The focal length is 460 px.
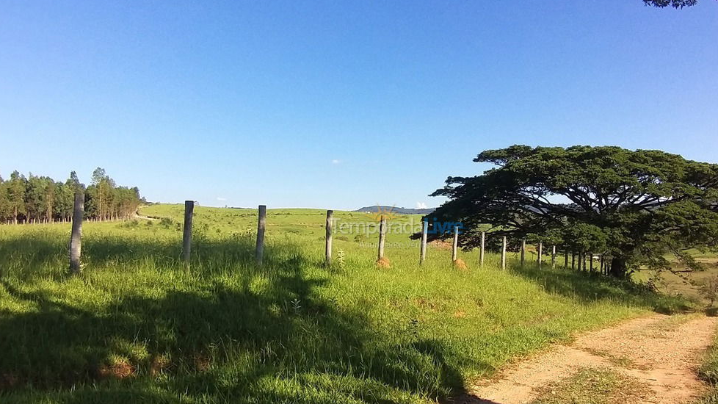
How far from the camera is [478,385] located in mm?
5353

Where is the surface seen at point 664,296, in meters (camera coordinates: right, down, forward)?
(13.66, 4.24, 19.32)

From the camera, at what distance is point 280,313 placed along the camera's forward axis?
24.1 feet

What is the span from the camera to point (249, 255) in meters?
9.56

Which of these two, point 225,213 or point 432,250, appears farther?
point 225,213

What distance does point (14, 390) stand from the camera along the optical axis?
16.1ft

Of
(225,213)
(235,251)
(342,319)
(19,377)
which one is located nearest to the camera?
(19,377)

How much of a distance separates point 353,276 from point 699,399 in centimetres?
613

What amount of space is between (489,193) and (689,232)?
911cm

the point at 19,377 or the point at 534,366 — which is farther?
the point at 534,366

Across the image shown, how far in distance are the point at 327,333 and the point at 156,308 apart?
7.97 feet

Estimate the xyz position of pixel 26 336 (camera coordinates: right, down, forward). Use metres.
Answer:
(-3.83, 1.55, 5.72)

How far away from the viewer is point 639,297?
1648cm

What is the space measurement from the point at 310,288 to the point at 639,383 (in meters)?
5.34

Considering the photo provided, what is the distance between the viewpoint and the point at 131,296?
6.97 m

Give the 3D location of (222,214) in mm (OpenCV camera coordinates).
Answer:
(-21002, 1859, 73266)

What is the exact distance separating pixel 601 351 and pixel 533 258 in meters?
22.3

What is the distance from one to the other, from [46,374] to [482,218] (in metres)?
20.9

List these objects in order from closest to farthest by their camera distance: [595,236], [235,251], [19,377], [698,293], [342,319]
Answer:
[19,377] → [342,319] → [235,251] → [595,236] → [698,293]

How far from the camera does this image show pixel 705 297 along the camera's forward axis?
22.1 metres

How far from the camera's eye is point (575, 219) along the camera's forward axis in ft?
68.8

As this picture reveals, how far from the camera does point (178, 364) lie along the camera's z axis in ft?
19.6
